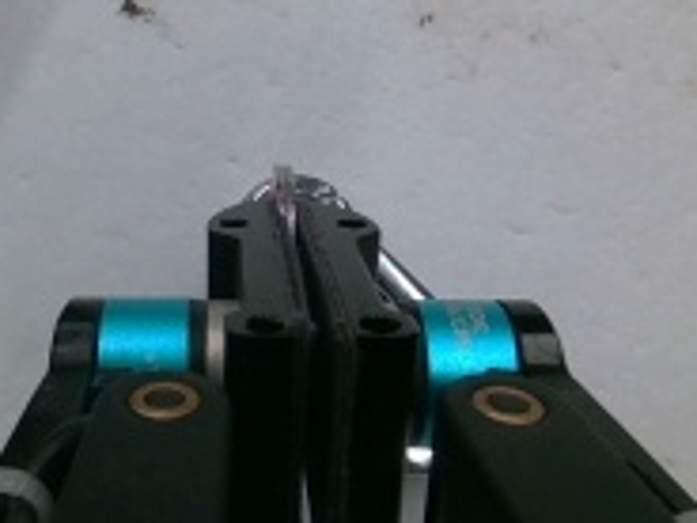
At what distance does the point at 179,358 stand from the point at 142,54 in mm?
73

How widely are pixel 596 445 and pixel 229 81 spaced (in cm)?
8.8

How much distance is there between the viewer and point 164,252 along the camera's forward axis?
0.419 ft

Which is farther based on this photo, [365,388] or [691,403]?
[691,403]

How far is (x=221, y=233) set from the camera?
9.7 cm

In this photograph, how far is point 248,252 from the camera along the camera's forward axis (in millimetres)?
93

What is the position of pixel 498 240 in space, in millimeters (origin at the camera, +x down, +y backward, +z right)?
(-3, -131, 22)

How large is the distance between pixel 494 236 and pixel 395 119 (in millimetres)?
24

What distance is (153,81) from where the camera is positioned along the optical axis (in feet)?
0.44

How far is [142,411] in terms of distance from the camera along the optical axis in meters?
0.07

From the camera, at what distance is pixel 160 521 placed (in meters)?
0.06

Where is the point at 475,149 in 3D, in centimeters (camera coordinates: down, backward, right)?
(-1.8, -13.5, 1.9)

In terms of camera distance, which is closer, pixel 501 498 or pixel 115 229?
pixel 501 498

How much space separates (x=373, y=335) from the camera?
0.261ft

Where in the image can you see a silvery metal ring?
(327,187)

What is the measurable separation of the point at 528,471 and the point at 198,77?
0.302 feet

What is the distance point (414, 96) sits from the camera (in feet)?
0.45
